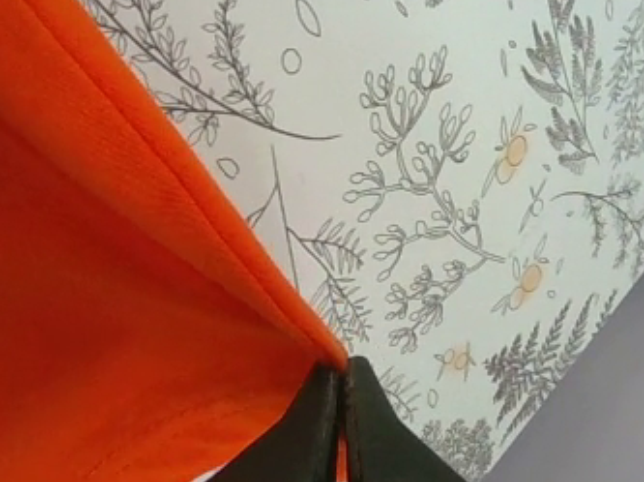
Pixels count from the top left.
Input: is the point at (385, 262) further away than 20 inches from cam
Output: No.
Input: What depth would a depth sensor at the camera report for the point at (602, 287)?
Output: 13.1 inches.
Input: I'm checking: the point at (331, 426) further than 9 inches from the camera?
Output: No.
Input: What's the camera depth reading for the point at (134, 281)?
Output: 6.6 inches.
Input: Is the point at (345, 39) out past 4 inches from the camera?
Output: Yes.
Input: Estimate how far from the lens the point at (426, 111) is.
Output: 8.9 inches.
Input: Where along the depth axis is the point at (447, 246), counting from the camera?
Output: 10.0 inches.
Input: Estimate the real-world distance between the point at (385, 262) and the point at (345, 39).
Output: 2.8 inches.
